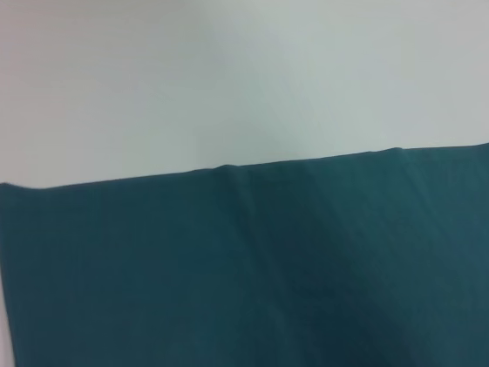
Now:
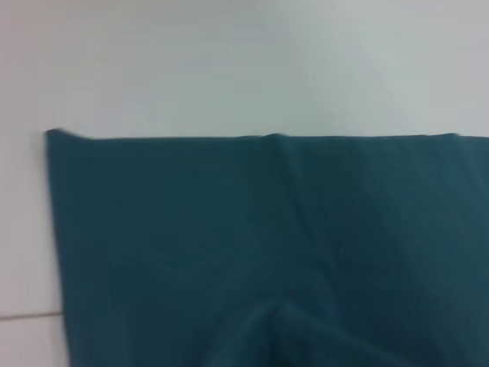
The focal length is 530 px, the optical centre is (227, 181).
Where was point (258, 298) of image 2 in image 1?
[217, 337]
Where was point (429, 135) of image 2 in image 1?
[375, 151]
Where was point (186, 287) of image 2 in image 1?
[143, 334]
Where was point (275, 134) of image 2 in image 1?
[226, 165]
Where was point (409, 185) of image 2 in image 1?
[358, 203]
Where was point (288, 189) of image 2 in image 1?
[242, 220]
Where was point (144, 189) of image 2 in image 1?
[96, 237]
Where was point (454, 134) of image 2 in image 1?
[398, 148]
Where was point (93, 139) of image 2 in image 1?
[41, 189]
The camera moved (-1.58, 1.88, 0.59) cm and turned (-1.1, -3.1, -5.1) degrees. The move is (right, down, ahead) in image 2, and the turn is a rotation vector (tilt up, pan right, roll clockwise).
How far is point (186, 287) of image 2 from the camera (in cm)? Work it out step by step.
Match in image 1: (143, 334)
Lens distortion: small
With the camera's turn undone = (143, 334) rotated by (1.1, 3.1, 5.1) degrees = (160, 315)
Parallax in y = 315 - 287 = 28 px
Pixels from centre = 315 - 181 = 134 px
Depth = (focal length * move down - pixels from centre * move ahead) / parallax = (530 * 1.88 - 134 * 0.59) / 28 = (996.4 - 79.06) / 28 = 917.34 / 28 = 32.8 cm
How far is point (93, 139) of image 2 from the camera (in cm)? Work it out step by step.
Match in image 1: (41, 189)
Lens distortion: small
With the camera's turn undone = (41, 189) rotated by (1.1, 3.1, 5.1) degrees = (73, 164)
Parallax in y = 164 - 139 = 25 px
Pixels from centre = 164 - 181 = -17 px
Depth = (focal length * move down - pixels from centre * move ahead) / parallax = (530 * 1.88 - (-17) * 0.59) / 25 = (996.4 - (-10.03)) / 25 = 1006.43 / 25 = 40.3 cm
